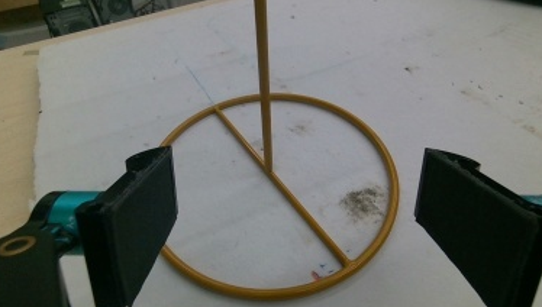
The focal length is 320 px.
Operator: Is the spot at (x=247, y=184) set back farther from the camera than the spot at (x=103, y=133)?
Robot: No
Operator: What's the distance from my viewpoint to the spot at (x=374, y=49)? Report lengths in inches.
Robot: Roughly 13.1 inches
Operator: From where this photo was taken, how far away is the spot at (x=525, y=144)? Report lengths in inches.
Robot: Roughly 9.0 inches
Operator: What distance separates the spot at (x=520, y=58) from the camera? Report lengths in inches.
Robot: Roughly 12.3 inches
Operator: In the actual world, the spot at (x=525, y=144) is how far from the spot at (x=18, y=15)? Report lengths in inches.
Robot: Roughly 105.8 inches
